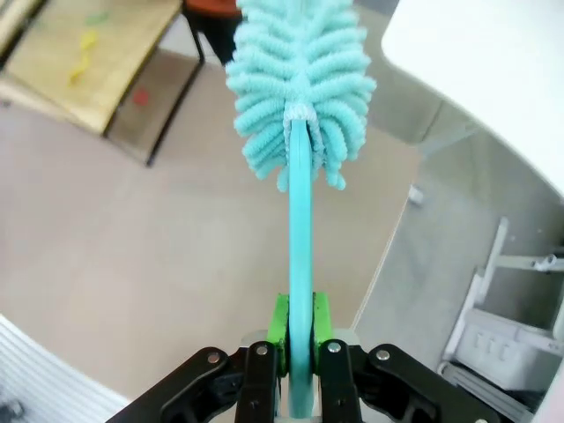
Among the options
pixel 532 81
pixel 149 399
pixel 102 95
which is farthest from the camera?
pixel 532 81

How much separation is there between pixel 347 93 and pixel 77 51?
378 mm

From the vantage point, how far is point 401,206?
0.484 m

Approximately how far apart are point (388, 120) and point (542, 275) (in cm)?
130.7

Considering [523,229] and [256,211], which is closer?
[256,211]

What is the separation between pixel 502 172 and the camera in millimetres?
1441

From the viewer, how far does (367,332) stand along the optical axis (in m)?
1.354

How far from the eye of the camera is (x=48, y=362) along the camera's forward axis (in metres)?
0.969

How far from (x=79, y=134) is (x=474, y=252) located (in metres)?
1.659

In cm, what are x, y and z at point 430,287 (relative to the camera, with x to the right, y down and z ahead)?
(71.3, 32.9, 138.0)

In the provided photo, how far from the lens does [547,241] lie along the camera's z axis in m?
1.437

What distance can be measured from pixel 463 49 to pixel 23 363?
1876 millimetres

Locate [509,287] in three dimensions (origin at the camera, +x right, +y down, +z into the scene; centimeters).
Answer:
(124.2, 37.5, 138.3)

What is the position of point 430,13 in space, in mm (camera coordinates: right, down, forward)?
(319, -437, 525)

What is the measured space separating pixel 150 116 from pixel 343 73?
1.405ft

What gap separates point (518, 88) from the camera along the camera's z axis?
0.527 meters

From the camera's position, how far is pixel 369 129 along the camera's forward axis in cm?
48.9

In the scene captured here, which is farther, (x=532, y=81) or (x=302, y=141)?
(x=532, y=81)

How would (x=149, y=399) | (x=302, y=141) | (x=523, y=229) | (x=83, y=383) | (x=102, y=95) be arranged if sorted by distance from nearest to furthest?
(x=149, y=399), (x=302, y=141), (x=102, y=95), (x=83, y=383), (x=523, y=229)

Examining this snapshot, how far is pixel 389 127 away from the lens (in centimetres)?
141.2

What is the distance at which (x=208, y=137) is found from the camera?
1.553 feet

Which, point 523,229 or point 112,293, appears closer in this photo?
point 112,293

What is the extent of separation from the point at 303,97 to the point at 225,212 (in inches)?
14.04
